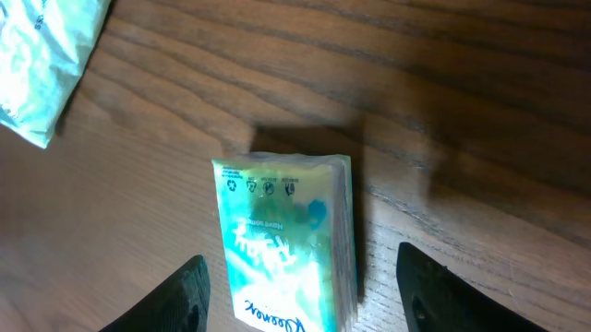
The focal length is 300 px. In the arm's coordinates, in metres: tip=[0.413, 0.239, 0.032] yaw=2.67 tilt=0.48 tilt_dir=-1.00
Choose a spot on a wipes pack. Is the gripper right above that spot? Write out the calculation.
Wipes pack: at (283, 192)
Where the gripper would land: (305, 259)
Error right in the picture: about -0.007 m
Error up in the picture: about 0.023 m
Picture right, in the arm's axes = (cos(yaw), sin(yaw)) = (cos(2.67), sin(2.67)) = (-0.891, 0.454)
Picture up, in the arm's axes = (-sin(yaw), cos(yaw)) = (-0.454, -0.891)
Move = error right * picture right + error up * picture up = -0.007 * (-0.891, 0.454) + 0.023 * (-0.454, -0.891) = (-0.004, -0.024) m
Goal = tip + move = (0.413, 0.239) + (-0.004, -0.024) = (0.409, 0.215) m
Distance to move = sqrt((-0.004)^2 + (-0.024)^2) = 0.024 m
Lined up (within 0.02 m)? 0.024 >= 0.02, so no
